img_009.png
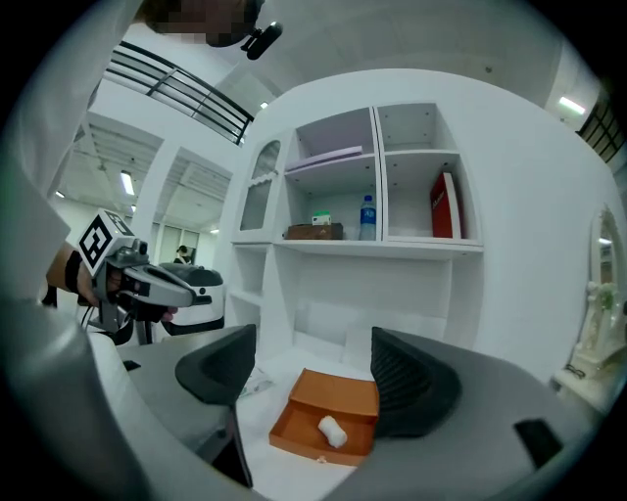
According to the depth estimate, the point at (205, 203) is 283 centimeters from the camera.
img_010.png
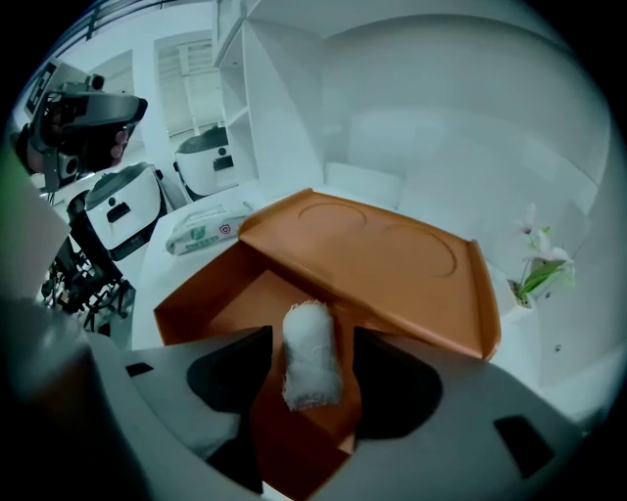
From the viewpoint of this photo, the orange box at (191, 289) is 12 centimeters away.
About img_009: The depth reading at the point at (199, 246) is 412 centimeters.
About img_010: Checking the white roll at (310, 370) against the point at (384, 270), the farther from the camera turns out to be the point at (384, 270).
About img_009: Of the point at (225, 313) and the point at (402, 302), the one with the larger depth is the point at (225, 313).
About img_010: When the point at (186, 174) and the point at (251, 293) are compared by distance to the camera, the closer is the point at (251, 293).
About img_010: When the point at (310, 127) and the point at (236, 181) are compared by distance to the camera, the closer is the point at (310, 127).
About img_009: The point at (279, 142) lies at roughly 69 centimeters from the camera.
